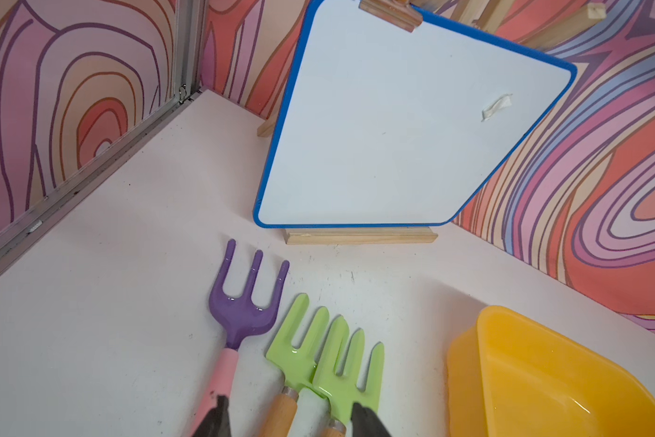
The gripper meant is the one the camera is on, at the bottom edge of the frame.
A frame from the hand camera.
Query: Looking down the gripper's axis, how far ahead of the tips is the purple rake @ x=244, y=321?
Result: approx. 7.2 in
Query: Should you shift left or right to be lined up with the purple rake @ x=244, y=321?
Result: left
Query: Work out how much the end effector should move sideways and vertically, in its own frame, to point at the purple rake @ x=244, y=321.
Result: left by 1.7 in and down by 4.4 in
